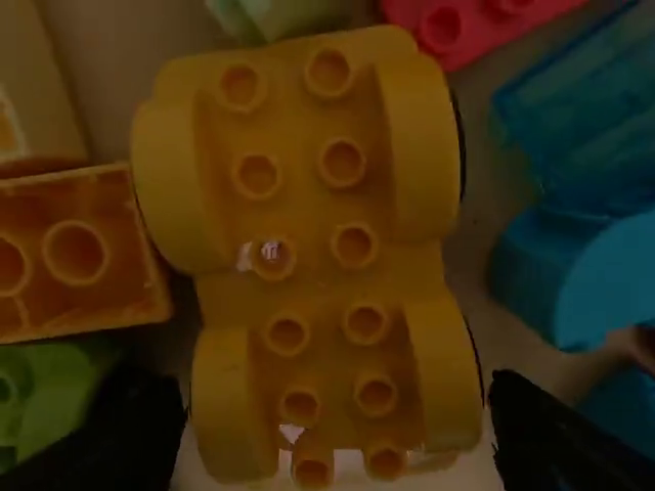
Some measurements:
> Are your fingers closer to the pink-red block at pixel <481, 23> or the orange block at pixel <77, 254>? Answer in JSON.
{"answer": "orange block"}
